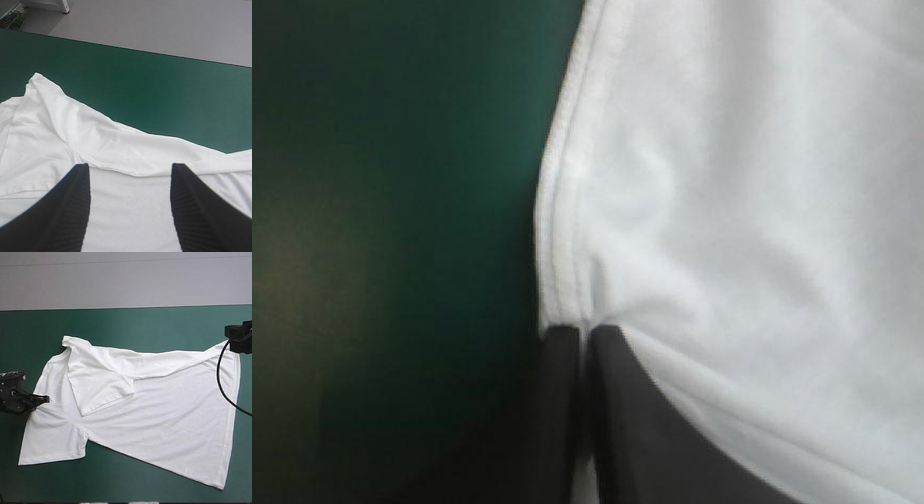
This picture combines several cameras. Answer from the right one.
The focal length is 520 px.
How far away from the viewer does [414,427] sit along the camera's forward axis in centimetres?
12.4

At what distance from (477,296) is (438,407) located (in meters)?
0.027

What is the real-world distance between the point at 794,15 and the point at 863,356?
0.090 metres

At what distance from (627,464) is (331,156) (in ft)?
0.300

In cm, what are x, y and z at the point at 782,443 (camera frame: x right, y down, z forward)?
(4.9, 4.9, 13.8)

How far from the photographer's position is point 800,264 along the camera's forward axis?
13.6cm

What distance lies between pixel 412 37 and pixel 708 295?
9.3 cm

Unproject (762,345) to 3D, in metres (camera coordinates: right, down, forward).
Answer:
(0.044, 0.024, 0.136)

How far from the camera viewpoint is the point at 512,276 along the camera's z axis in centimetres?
12.3

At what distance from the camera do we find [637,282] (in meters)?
0.127

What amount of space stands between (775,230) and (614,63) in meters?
0.059

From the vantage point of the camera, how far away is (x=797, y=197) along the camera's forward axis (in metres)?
0.137

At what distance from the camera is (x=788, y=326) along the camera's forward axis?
13.7cm

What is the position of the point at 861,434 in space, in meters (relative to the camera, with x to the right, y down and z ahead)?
(0.070, 0.047, 0.140)

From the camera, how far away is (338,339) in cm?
12.0

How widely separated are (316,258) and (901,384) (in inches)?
5.81

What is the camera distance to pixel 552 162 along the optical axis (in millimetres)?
122

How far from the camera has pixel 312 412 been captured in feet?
0.397
